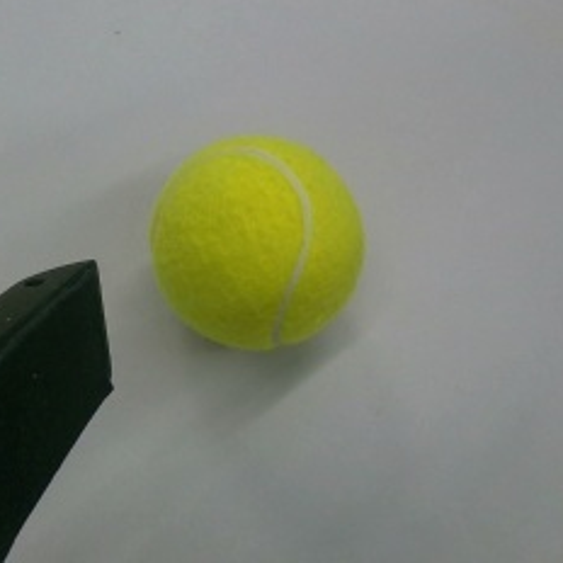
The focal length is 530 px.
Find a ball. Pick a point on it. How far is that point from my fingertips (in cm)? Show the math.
Where the fingertips would meet: pixel (356, 302), depth ≈ 11.2 cm
Ball: pixel (258, 241), depth ≈ 13.8 cm
Ahead = object depth − fingertip depth = 13.8 − 11.2 = 2.6 cm
Right of the fingertips ≈ -2.3 cm
Down from the fingertips ≈ -1.4 cm
Straight-line distance = √(ahead² + right² + down²) = √(2.6² + (-2.3)² + (-1.4)²) = 3.7 cm
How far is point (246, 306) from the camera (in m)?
0.143
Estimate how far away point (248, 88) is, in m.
0.244
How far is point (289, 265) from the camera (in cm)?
13.9
